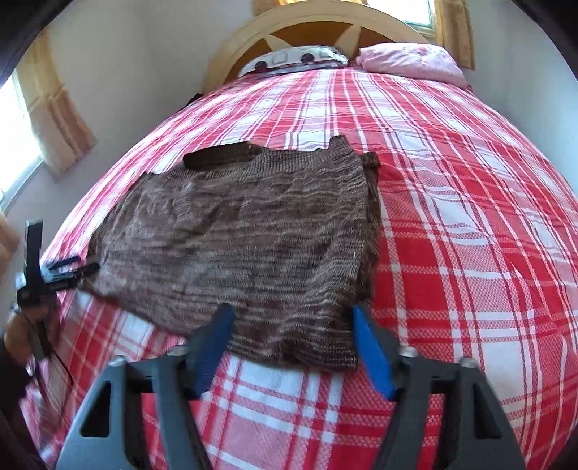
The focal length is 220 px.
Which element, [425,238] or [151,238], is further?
[151,238]

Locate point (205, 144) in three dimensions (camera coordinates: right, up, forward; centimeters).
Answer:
(-18.3, 22.0, 40.6)

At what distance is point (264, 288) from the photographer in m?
0.163

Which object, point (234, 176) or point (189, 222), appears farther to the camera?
point (234, 176)

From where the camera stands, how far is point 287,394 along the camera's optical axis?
112mm

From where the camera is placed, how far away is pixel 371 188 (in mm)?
197

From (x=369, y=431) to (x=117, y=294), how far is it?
277 millimetres

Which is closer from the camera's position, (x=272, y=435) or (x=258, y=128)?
(x=272, y=435)

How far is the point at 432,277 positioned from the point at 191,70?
2136mm

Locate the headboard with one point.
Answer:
[310, 28]

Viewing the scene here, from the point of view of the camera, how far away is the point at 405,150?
26.8cm

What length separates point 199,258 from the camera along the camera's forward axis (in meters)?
0.201

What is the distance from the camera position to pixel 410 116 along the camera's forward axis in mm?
354

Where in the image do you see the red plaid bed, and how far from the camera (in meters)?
(451, 223), 0.173 meters

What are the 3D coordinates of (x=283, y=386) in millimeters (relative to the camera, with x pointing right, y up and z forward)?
(-5, -84, 116)

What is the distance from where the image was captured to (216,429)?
10.1 cm

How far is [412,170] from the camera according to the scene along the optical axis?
0.773 feet

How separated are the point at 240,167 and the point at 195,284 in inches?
8.01

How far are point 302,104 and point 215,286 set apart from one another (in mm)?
508
